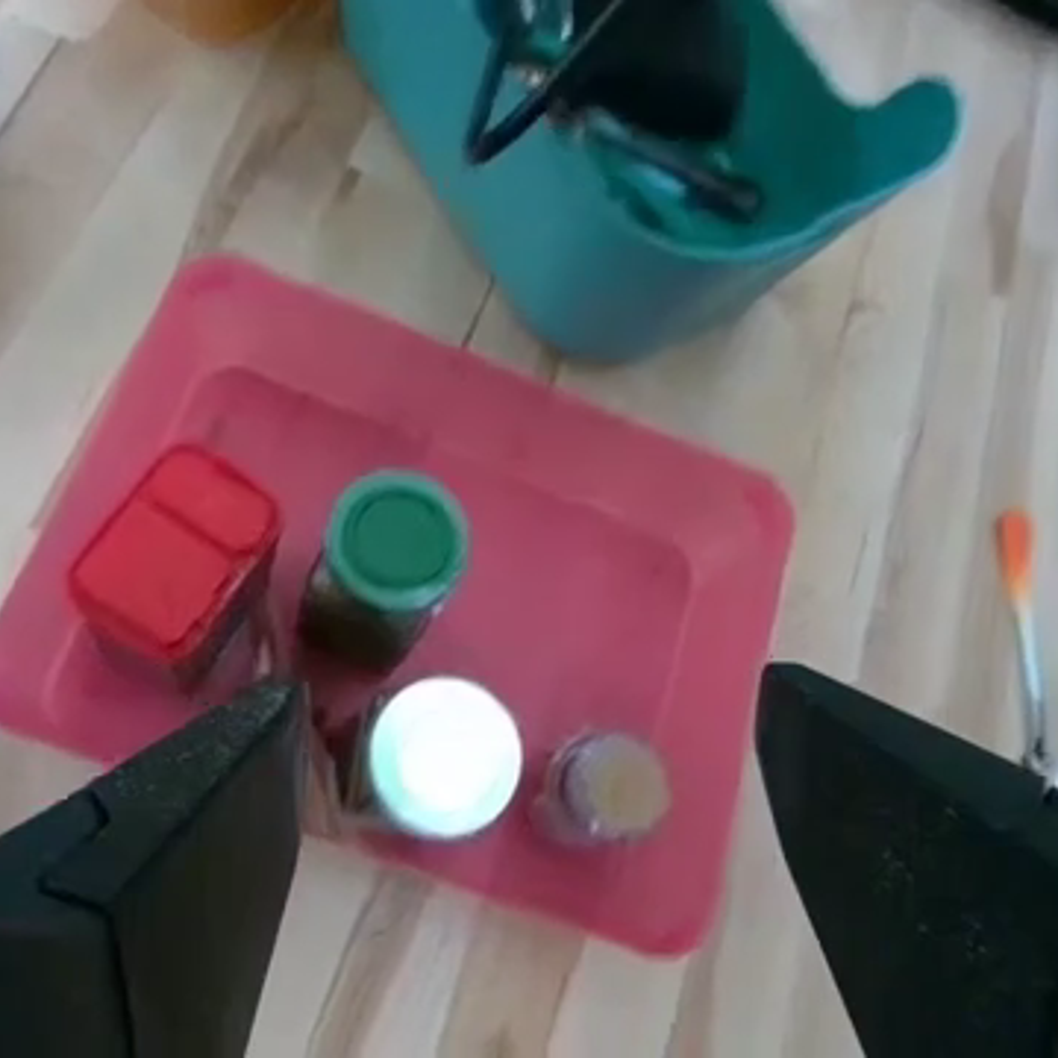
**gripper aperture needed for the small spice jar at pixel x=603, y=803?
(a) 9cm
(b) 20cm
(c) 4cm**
c

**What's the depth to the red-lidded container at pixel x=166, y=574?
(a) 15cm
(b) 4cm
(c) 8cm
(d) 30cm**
d

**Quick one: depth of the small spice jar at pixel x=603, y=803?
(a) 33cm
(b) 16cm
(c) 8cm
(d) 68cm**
a

